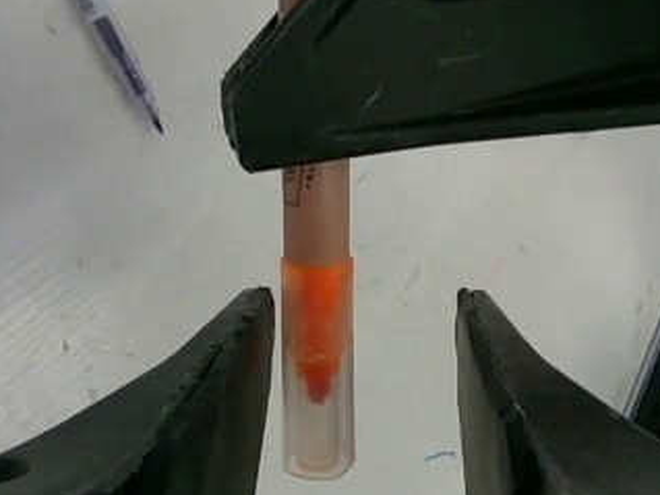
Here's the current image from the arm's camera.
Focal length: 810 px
Which is the closer of the two, point (605, 172) or point (127, 73)?
Point (127, 73)
I'd like to know the distance between point (191, 79) and point (543, 450).
Around 26 cm
Depth reading at point (21, 324)?
Around 27 cm
